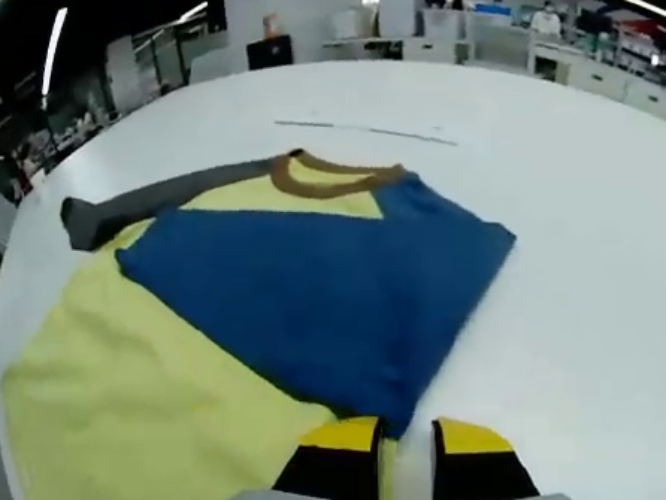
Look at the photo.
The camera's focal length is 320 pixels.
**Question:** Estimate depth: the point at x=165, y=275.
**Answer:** The point at x=165, y=275 sits about 21.9 centimetres away.

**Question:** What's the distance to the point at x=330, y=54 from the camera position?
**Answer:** The depth is 278.4 centimetres.

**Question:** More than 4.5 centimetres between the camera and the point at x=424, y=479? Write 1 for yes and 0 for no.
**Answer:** 1

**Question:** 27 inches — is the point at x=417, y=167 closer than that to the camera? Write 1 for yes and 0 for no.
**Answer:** 1

